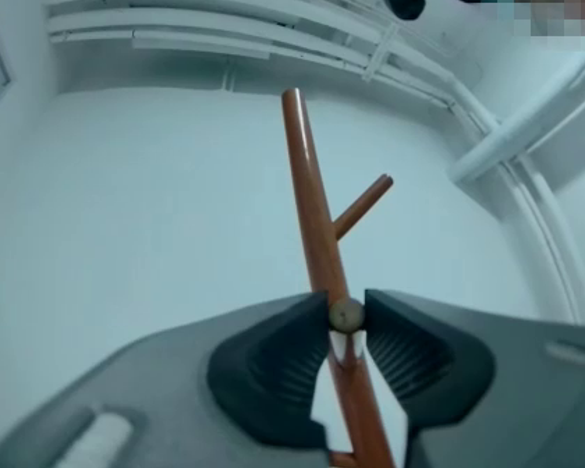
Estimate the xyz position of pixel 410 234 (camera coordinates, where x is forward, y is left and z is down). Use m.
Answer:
(1.017, -0.623, 0.023)

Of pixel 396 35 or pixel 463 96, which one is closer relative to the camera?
pixel 396 35

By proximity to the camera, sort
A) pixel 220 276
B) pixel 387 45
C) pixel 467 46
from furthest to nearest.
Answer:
pixel 467 46 > pixel 387 45 > pixel 220 276

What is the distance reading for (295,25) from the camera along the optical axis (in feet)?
2.938

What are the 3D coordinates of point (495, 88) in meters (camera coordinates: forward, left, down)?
(0.974, -1.692, -1.179)

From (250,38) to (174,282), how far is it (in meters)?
1.257

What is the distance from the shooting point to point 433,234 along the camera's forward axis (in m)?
1.067

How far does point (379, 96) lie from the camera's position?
1535 mm

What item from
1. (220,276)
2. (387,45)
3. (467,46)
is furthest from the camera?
(467,46)

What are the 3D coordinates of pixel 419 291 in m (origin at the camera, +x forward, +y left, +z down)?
(0.905, -0.598, 0.305)

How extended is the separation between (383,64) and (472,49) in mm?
1137

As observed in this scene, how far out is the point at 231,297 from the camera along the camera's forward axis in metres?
0.728

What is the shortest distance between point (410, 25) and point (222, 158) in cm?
192.1

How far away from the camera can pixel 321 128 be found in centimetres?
114.6

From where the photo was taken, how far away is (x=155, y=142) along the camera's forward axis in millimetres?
840

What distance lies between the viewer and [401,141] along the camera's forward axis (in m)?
1.338

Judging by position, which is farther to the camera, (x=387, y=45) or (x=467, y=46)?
(x=467, y=46)

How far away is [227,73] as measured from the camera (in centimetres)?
112.1

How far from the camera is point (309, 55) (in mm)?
997

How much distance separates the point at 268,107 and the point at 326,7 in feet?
2.263

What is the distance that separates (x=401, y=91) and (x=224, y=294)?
2.508 meters

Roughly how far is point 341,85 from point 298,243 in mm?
1428

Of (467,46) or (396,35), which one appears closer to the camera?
(396,35)
